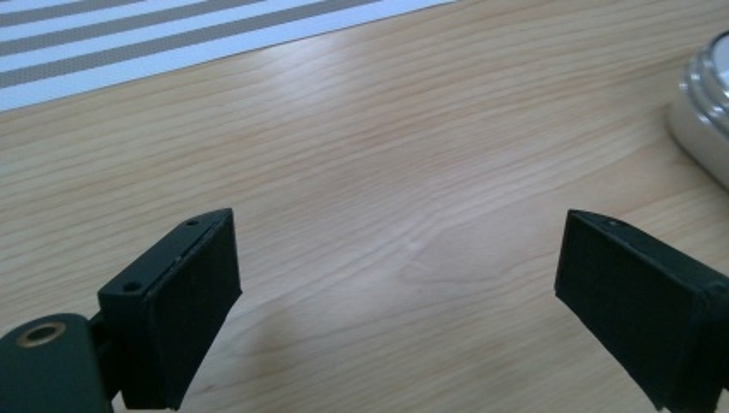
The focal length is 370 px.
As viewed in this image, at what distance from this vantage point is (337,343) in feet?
0.382

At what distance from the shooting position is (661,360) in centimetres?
6.5

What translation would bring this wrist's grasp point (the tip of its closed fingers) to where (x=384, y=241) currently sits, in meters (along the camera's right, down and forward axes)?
(-0.003, 0.005, 0.021)

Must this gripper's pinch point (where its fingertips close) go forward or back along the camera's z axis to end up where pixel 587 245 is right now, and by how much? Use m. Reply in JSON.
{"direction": "back", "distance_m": 0.032}

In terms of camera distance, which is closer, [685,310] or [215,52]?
[685,310]

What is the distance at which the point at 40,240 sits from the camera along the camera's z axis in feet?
0.424

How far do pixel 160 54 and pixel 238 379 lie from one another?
15.3 cm

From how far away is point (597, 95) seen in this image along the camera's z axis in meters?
0.175

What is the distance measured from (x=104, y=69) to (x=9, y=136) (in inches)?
1.84

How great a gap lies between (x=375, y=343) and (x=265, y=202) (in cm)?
6.5

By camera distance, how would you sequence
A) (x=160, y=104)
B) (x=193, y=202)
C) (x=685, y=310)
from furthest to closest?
(x=160, y=104) → (x=193, y=202) → (x=685, y=310)

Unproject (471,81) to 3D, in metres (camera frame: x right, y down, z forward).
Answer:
(0.051, -0.059, 0.176)

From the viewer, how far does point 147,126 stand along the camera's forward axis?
0.510 ft

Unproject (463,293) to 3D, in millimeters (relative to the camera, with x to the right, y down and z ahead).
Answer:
(33, 29, 126)

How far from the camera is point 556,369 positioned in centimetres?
11.5

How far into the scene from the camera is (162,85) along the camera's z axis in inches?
6.59

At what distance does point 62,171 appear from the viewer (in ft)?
0.470

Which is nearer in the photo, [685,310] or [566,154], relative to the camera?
[685,310]

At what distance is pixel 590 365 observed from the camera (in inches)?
4.57

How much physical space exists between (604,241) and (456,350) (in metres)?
0.059

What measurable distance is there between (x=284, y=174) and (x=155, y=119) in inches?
2.50

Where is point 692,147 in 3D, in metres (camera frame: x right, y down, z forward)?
(0.136, -0.025, 0.154)

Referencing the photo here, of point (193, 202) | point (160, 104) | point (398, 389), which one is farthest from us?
point (160, 104)

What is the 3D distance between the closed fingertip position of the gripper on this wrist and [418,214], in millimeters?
29

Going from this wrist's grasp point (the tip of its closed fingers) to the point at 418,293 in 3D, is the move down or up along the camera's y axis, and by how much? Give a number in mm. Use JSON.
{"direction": "down", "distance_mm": 22}

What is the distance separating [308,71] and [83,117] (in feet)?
0.321

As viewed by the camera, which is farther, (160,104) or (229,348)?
(160,104)
